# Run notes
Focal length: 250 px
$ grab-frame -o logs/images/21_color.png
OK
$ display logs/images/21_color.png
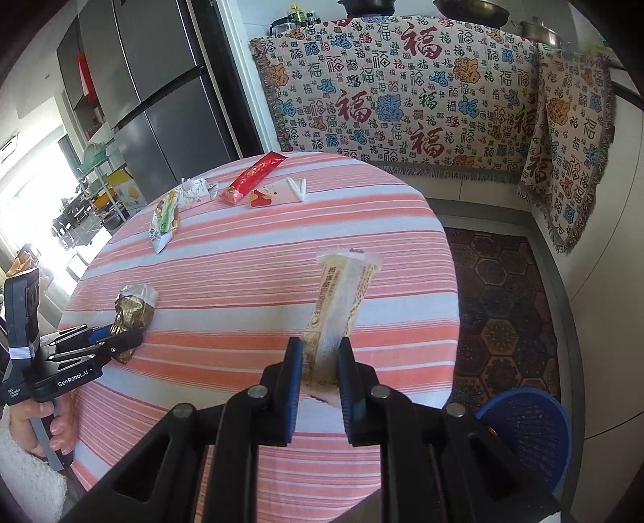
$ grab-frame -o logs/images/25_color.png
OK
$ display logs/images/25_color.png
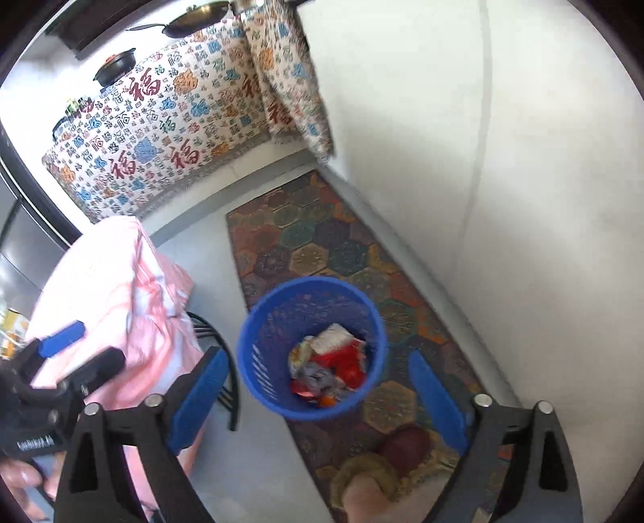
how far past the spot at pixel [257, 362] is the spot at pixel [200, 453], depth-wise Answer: about 8.9 cm
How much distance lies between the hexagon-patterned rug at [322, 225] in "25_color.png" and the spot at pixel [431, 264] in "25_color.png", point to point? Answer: about 44.1 cm
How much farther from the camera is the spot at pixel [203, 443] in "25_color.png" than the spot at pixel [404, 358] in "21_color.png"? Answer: 38.4 cm
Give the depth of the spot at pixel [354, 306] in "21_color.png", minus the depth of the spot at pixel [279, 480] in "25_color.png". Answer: -35.3 cm
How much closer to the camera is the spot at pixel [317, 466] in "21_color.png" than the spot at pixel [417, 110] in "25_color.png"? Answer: 17.7 cm
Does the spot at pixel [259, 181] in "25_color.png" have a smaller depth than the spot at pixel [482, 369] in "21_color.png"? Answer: no
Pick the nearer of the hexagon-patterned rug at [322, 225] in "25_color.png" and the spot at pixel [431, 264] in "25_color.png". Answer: the spot at pixel [431, 264] in "25_color.png"
